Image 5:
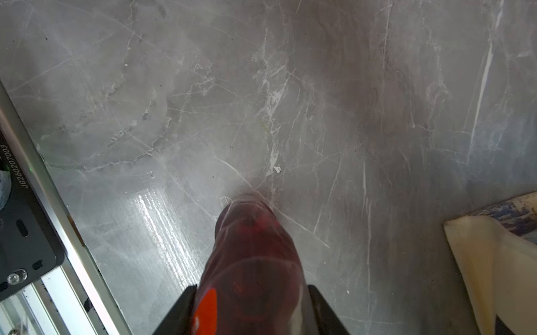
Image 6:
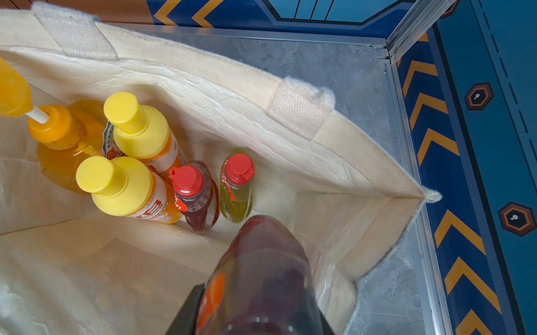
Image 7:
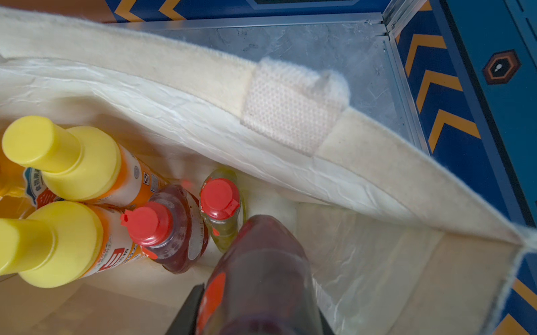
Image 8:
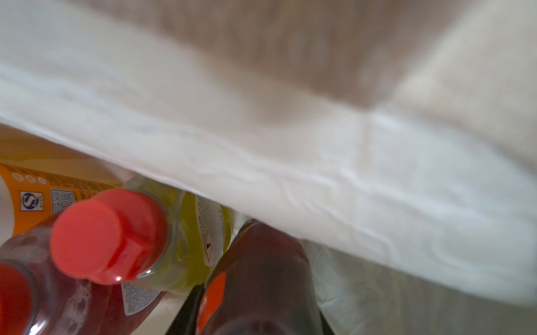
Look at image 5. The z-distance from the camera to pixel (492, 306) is 215 mm.
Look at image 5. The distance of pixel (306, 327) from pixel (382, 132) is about 230 mm.
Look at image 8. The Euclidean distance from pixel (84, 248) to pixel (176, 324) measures 36 mm.
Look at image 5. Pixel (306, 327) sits 66 mm from the camera.
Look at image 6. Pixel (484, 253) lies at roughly 413 mm from the camera.
